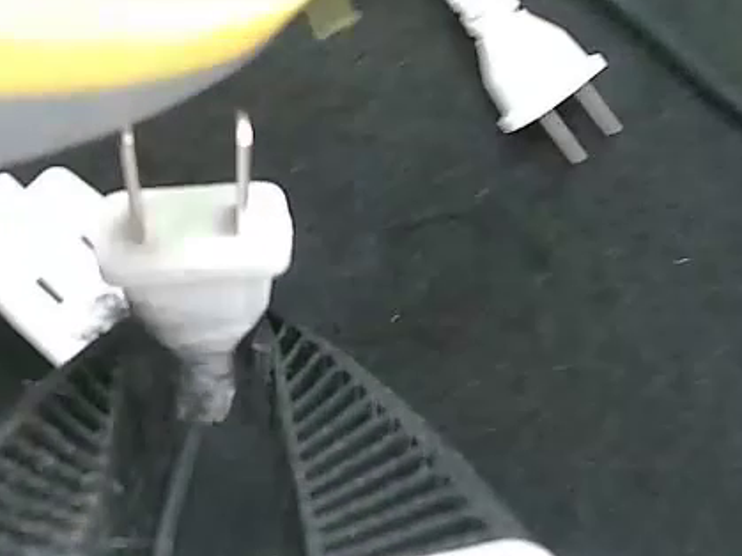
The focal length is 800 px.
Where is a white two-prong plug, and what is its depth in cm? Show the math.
Location: (195, 254)
Endpoints: (128, 297), (291, 217)
Size in the image = √((291 - 128)² + (297 - 217)²) = 182 px
Real size ≈ 2.5 cm
Depth = focal length × real size / size in the image = 800 × 2.5 / 182 = 11.0 cm
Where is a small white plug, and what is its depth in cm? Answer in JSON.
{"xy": [535, 64], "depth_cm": 18.8}
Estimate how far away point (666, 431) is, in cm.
19.2
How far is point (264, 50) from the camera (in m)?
0.188
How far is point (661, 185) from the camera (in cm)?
20.3
